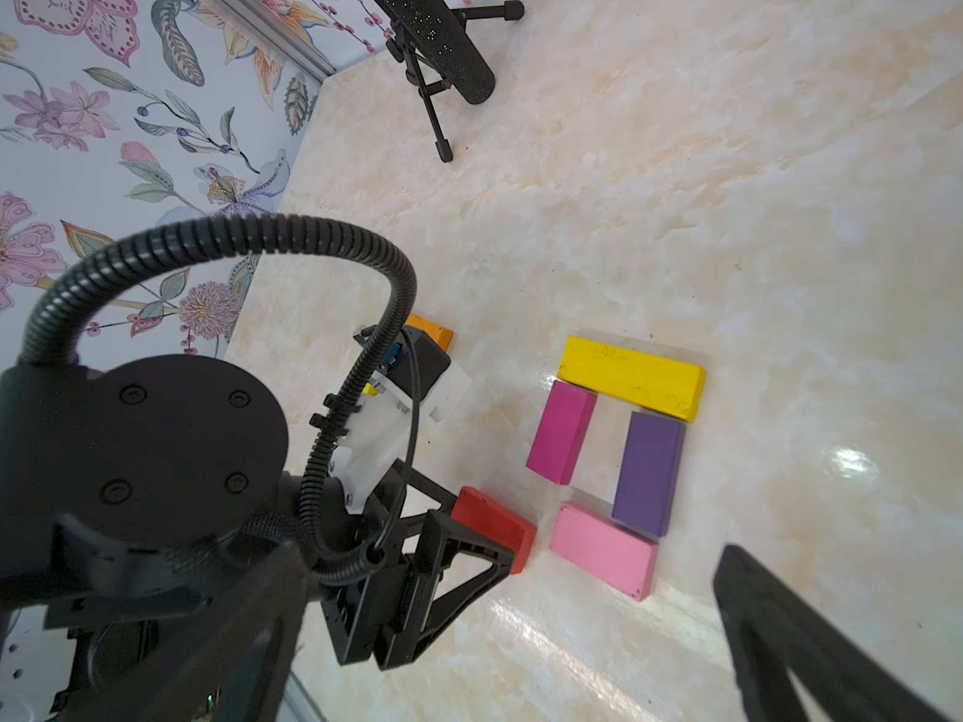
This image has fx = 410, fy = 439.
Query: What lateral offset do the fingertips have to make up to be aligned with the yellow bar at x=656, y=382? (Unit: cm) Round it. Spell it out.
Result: right eight centimetres
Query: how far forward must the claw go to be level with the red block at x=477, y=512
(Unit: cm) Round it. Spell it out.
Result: fifteen centimetres
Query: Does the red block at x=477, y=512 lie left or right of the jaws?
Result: left
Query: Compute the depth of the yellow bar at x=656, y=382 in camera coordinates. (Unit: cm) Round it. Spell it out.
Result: twenty-five centimetres
